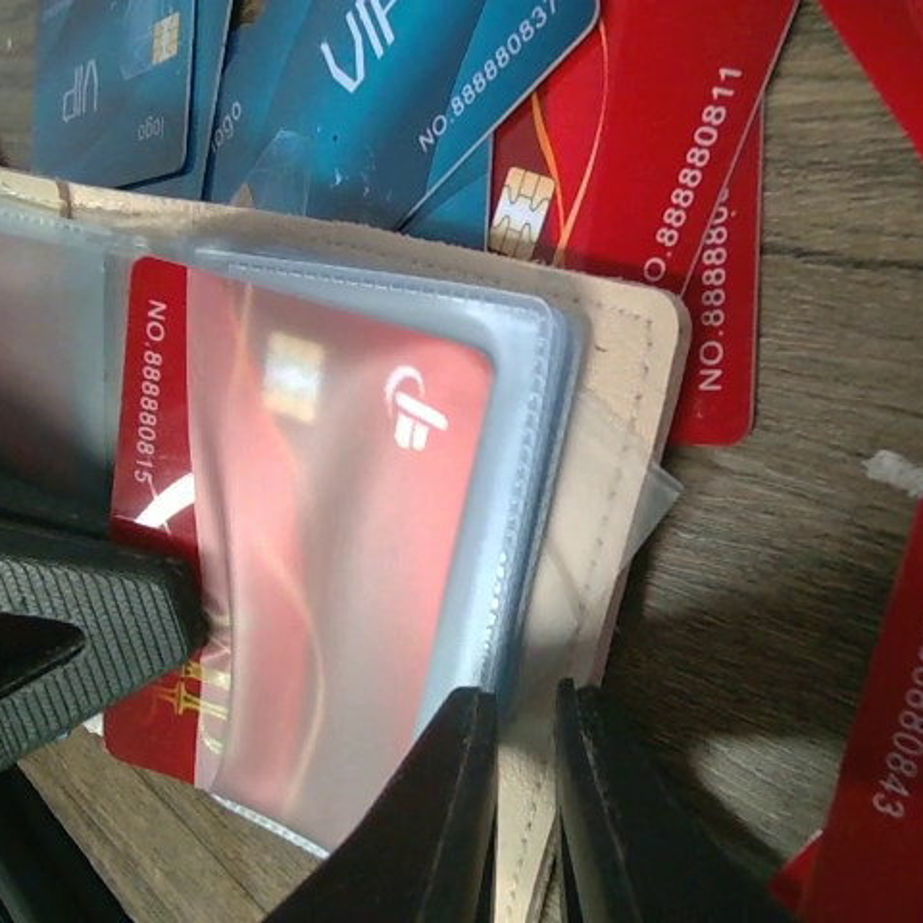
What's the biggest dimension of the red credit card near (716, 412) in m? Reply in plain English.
close to 0.032m
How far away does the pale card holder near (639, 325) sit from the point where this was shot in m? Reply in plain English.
I'd estimate 0.085m.
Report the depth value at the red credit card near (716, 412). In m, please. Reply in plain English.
Approximately 0.084m.
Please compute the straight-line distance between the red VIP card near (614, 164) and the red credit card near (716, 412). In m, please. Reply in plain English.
That's roughly 0.032m.
